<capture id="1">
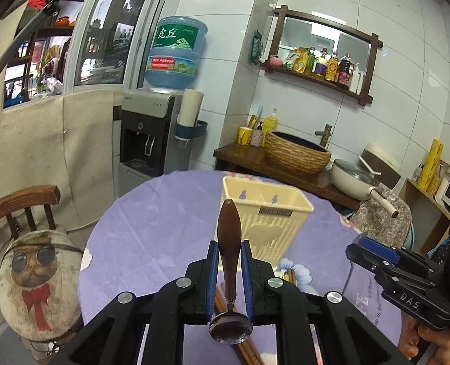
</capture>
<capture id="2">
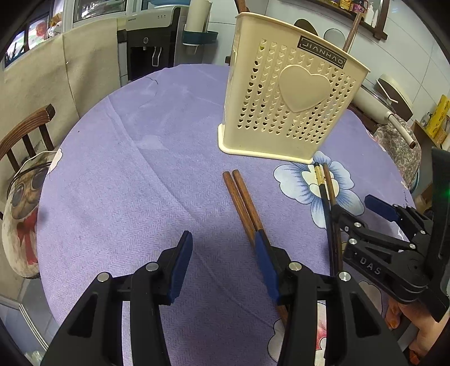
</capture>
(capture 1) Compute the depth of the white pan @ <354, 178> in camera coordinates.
74.6 cm
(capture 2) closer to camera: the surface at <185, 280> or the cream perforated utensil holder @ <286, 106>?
the surface at <185, 280>
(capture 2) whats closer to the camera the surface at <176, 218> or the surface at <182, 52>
the surface at <176, 218>
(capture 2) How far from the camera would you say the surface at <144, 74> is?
68.2 cm
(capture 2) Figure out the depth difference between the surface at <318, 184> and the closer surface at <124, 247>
7.9 cm
